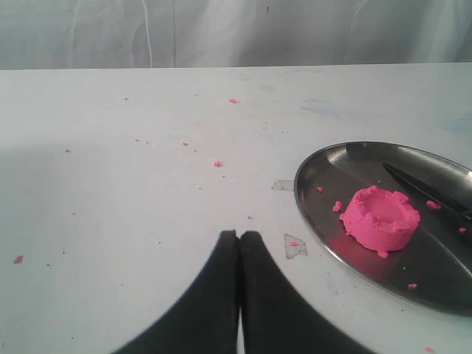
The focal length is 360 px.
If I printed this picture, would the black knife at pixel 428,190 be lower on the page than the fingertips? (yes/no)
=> No.
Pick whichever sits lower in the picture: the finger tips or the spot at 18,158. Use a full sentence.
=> The finger tips are lower in the picture.
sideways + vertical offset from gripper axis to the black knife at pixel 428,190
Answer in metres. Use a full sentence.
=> In the gripper frame, pointing the fingers straight at the black knife at pixel 428,190 calls for a shift of 0.229 m right and 0.115 m down.
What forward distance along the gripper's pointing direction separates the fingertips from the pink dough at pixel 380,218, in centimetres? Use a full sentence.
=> Looking down the gripper's axis, the fingertips are behind the pink dough at pixel 380,218 by 20.5 cm.
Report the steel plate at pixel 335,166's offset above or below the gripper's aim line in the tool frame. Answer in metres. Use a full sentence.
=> The up/down move of the end effector in its own frame that lines it up with the steel plate at pixel 335,166 is 0.097 m down.
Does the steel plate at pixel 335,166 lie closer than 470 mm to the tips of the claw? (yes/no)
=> Yes.
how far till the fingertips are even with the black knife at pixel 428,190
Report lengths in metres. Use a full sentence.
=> The along-axis distance from the fingertips to the black knife at pixel 428,190 works out to 0.297 m.
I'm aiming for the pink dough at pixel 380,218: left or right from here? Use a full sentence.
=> Relative to my fingers, the pink dough at pixel 380,218 is on my right.
